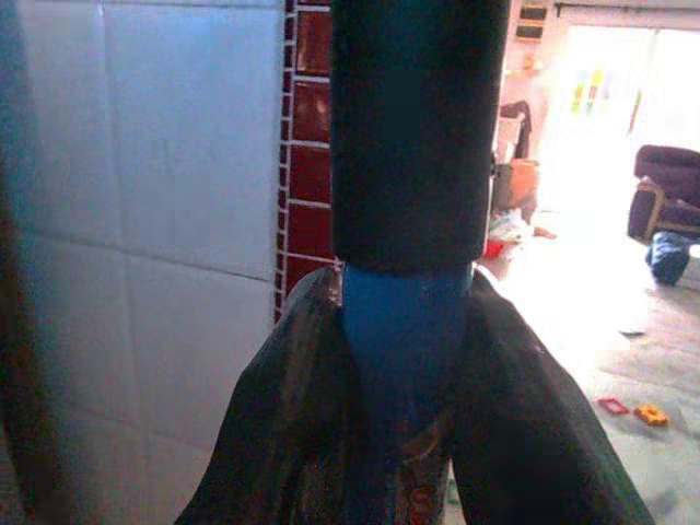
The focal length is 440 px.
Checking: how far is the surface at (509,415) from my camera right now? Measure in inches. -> 2.3 in.
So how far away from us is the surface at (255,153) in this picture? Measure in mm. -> 331 mm.
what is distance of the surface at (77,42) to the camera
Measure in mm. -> 349 mm.
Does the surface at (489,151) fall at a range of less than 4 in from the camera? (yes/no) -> Yes.
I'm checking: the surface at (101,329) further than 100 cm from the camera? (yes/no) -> No.
